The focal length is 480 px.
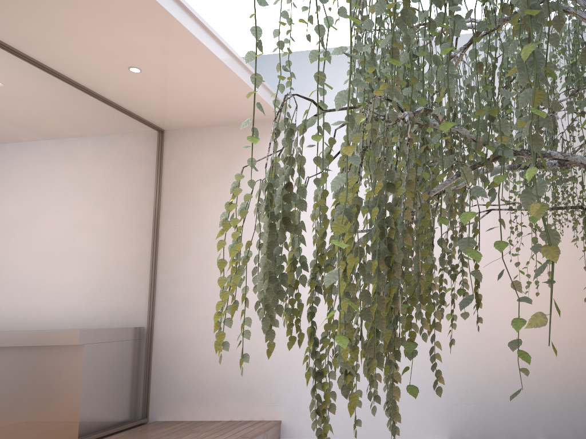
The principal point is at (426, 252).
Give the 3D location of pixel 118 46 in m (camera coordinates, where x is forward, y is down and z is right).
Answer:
(2.90, -1.24, -1.89)

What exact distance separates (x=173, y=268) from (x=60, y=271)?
0.92 meters

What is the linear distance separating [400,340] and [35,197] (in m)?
3.17

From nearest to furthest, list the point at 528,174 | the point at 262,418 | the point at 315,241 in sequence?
1. the point at 528,174
2. the point at 315,241
3. the point at 262,418

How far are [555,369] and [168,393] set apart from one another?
10.1ft

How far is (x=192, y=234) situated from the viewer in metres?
4.05

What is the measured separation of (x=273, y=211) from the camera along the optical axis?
0.89 metres

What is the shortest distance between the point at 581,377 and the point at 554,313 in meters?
0.50

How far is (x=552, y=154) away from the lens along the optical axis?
3.79ft

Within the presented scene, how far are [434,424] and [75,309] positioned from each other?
2638 millimetres

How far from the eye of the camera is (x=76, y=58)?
3.02 m

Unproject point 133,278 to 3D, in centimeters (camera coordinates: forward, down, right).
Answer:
(380, 21, -233)

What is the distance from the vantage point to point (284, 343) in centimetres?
384

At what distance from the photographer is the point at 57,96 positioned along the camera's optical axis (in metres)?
3.17

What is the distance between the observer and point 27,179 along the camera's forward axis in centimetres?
295

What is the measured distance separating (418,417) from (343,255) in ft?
10.2

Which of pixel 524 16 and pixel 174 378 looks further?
pixel 174 378

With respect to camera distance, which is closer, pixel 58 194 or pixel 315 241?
pixel 315 241

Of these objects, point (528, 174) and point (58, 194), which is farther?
point (58, 194)

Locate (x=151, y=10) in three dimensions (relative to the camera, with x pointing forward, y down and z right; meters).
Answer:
(2.57, -1.29, -1.50)

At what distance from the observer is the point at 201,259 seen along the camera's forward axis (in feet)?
13.2

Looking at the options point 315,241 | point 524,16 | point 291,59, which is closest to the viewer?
point 524,16

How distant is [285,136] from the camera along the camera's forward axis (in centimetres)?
90
